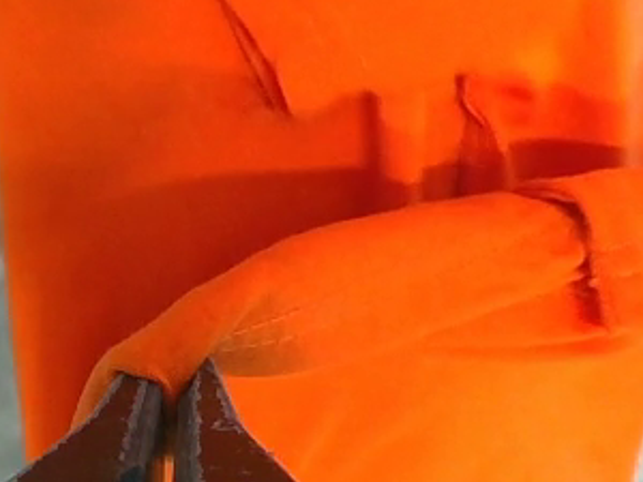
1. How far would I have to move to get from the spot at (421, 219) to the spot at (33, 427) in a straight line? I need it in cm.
10.7
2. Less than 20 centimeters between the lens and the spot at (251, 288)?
Yes
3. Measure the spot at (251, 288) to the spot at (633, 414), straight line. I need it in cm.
18.8
